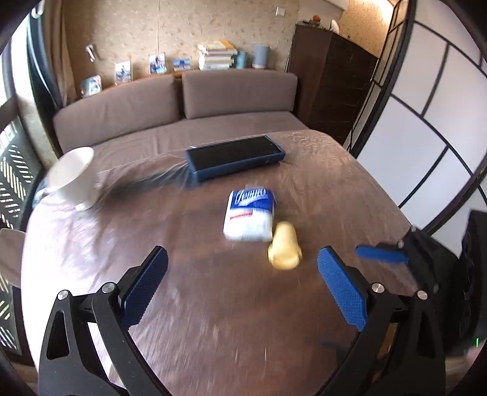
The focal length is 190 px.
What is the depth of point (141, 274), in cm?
7.7
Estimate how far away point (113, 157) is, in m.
0.894
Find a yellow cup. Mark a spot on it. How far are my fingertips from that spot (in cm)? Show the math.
Where the fingertips would meet: at (240, 248), depth ≈ 13.1 cm
Yellow cup: at (285, 250), depth ≈ 18.1 cm
Ahead = object depth - fingertip depth = 18.1 - 13.1 = 5.0 cm
Right of the fingertips ≈ 4.5 cm
Down from the fingertips ≈ 1.7 cm
Distance = √(ahead² + right² + down²) = √(5.0² + 4.5² + 1.7²) = 6.9 cm
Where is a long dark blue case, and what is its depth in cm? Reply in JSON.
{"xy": [205, 174], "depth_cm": 25.7}
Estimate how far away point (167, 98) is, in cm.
101.9
